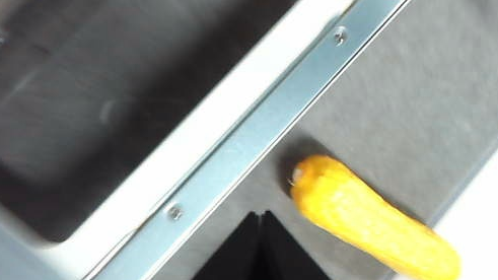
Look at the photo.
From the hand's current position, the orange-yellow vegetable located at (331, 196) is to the right.
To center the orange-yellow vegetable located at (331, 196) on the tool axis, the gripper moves 3.9 centimetres right and 6.7 centimetres down.
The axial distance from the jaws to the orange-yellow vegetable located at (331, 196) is 12.6 centimetres.
